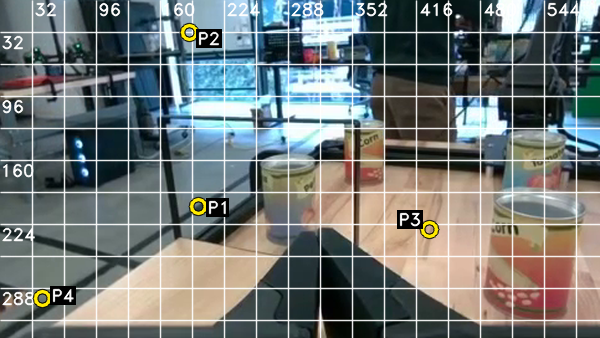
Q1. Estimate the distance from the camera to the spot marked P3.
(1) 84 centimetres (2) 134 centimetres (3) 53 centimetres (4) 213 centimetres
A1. 3

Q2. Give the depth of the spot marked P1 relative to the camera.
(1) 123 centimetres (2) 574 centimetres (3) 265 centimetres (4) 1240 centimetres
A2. 3

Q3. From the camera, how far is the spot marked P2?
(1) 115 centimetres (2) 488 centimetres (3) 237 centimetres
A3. 2

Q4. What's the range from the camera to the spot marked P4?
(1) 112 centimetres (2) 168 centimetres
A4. 2

